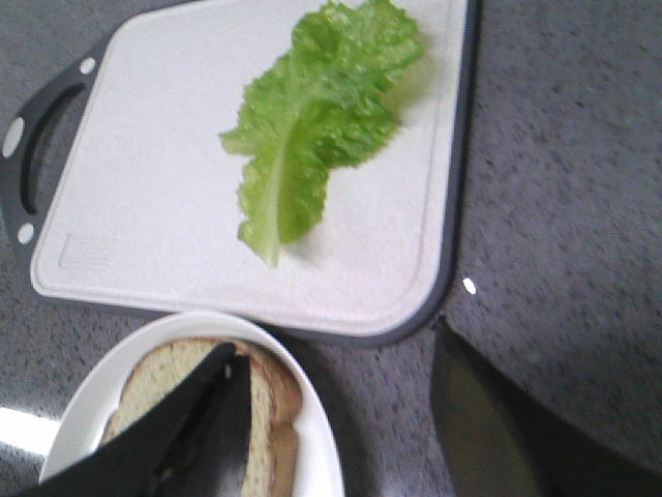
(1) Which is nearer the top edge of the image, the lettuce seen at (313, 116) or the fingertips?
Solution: the lettuce seen at (313, 116)
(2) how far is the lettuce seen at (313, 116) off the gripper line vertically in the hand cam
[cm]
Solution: up: 3.3 centimetres
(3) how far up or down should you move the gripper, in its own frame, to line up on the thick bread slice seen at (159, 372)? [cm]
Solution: down: 8.4 centimetres
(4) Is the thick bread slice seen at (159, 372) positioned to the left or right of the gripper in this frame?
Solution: left
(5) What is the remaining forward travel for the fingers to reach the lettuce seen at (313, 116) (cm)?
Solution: ~19.7 centimetres
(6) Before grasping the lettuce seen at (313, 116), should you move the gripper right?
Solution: nope
